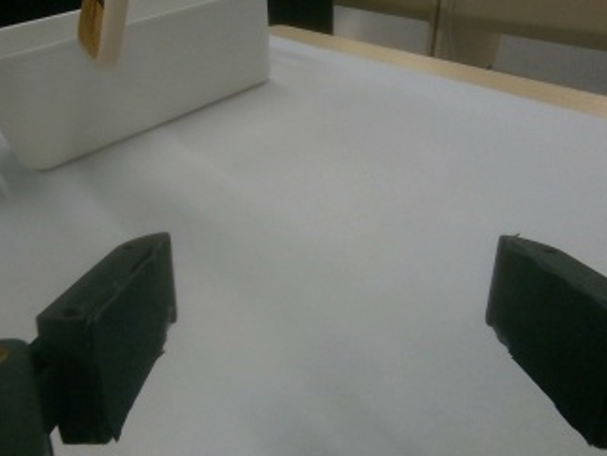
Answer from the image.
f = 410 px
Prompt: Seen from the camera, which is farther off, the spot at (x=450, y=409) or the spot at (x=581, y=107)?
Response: the spot at (x=581, y=107)

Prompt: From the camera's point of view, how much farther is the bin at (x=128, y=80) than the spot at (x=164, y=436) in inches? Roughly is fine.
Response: 7 in

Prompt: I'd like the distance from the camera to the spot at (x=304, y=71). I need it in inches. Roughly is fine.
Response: 19 in

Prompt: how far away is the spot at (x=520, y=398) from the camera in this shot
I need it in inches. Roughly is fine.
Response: 7 in

